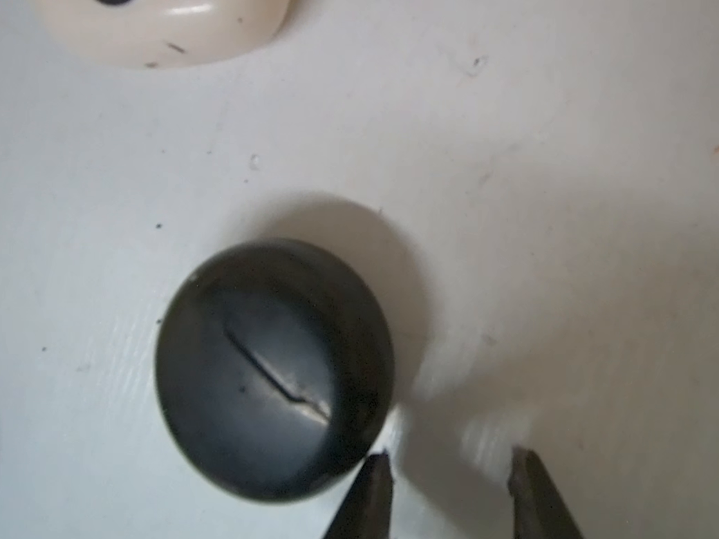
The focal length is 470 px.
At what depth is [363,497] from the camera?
3.28 inches

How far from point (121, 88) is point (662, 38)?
118 millimetres

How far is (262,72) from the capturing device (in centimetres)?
10.3

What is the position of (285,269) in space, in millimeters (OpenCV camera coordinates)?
(-13, -1, 93)

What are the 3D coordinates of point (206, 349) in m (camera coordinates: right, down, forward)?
(-0.028, 0.013, 0.098)

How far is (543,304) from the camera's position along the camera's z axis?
0.092 meters

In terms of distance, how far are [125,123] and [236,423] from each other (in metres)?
0.070

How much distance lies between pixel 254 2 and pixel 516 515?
0.343 feet

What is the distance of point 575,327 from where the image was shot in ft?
0.297

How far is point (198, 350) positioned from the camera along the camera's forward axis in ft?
0.325

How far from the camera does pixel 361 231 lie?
0.102 m

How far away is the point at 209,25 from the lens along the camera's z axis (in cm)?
9.0

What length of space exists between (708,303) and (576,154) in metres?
0.037

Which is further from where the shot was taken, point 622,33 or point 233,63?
point 233,63

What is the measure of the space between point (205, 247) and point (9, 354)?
0.063 meters

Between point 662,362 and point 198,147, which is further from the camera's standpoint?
point 198,147

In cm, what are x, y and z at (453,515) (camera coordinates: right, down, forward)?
(2.2, 5.0, 10.7)

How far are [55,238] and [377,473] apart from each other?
9.6 centimetres

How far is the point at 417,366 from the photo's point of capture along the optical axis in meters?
0.103

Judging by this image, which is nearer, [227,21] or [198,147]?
[227,21]

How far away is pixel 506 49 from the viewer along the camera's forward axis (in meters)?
0.085
